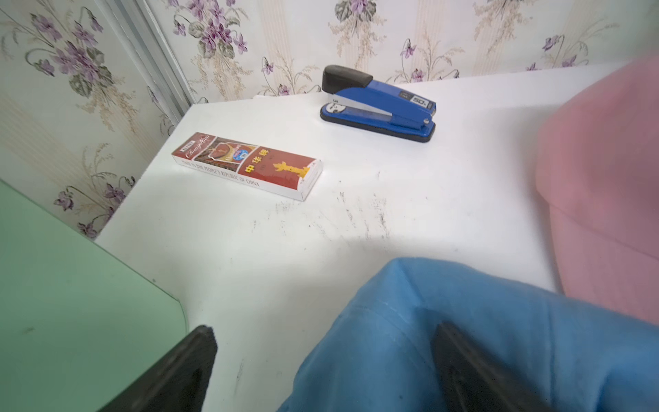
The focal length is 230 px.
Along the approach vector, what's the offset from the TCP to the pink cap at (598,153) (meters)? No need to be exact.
0.10

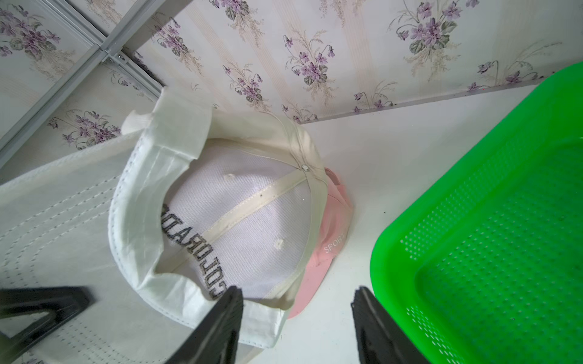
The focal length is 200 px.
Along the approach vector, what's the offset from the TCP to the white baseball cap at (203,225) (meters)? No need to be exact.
0.06

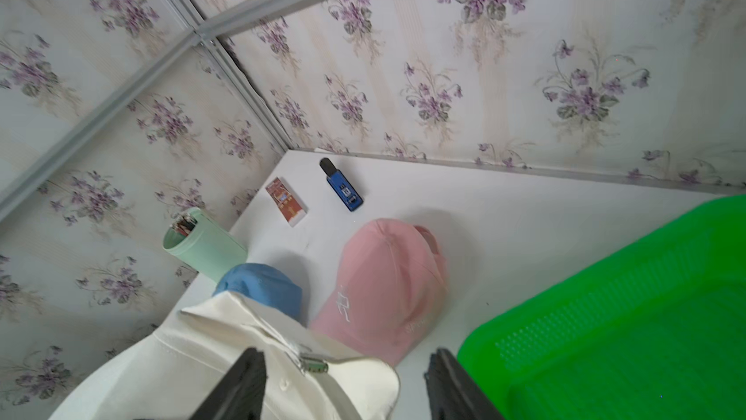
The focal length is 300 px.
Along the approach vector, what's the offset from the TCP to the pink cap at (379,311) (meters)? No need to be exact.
0.25

